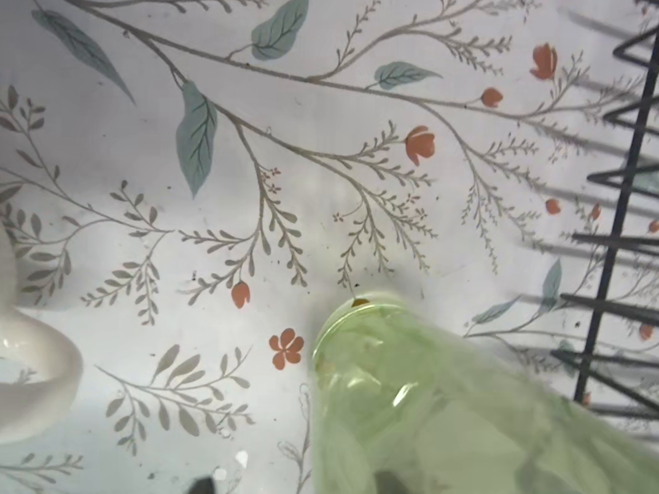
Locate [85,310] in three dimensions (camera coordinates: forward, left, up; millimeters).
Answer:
(156, 97, -24)

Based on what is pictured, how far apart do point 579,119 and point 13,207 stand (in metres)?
0.256

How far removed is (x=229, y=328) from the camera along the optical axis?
17.4cm

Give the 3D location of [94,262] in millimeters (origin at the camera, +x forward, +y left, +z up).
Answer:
(155, 92, -6)

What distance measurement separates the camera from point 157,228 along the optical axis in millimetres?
162

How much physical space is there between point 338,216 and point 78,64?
0.114 meters

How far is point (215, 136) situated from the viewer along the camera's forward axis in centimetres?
16.6

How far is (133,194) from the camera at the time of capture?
158 millimetres

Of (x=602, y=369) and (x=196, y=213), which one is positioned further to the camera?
(x=602, y=369)

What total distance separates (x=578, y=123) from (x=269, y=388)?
0.195 meters

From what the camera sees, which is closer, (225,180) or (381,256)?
(225,180)

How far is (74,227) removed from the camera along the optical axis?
0.152 meters

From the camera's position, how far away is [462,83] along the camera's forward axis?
197 mm

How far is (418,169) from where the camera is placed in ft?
0.636

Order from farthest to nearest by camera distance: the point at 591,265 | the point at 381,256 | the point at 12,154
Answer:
the point at 591,265, the point at 381,256, the point at 12,154

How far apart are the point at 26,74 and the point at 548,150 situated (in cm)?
22.8

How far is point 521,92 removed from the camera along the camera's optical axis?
0.679ft

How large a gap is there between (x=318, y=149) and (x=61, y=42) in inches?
4.01

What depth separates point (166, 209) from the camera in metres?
0.162

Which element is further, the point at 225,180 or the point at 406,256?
the point at 406,256

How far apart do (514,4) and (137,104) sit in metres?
0.173

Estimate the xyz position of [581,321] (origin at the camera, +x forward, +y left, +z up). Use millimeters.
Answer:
(231, -135, -39)

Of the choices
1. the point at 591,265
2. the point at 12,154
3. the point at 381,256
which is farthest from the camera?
the point at 591,265
